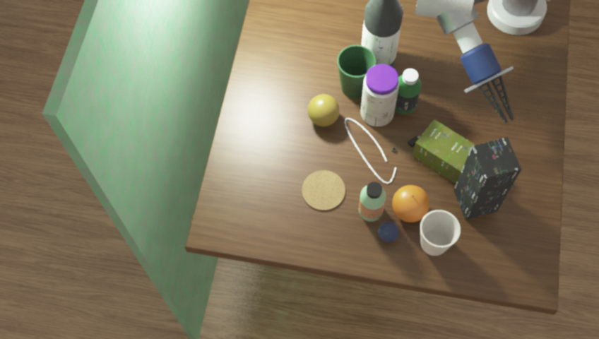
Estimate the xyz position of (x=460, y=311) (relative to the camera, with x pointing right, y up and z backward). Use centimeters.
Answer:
(49.3, -43.4, -233.2)

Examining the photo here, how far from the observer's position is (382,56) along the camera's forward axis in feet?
5.212

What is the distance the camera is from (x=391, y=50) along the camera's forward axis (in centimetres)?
157.9

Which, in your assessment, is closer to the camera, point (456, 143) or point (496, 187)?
point (496, 187)

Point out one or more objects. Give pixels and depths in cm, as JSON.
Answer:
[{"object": "bottle", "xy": [371, 202], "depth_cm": 144.5}, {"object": "cup", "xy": [356, 66], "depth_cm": 162.9}]

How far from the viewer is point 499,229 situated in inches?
59.29

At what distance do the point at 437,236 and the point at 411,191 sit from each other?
0.355 ft

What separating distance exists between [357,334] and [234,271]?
1.419 feet

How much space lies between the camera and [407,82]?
5.013 feet

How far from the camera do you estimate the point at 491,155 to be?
1.354 meters

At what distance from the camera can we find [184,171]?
180.7 cm

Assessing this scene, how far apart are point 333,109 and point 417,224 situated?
290 millimetres

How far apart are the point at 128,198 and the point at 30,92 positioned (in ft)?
4.818

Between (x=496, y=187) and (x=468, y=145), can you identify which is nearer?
(x=496, y=187)

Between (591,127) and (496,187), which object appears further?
(591,127)

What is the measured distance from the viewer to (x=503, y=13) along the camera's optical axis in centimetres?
168.6

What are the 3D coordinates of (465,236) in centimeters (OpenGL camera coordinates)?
(32.7, -13.3, -150.0)

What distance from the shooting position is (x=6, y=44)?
2786 millimetres
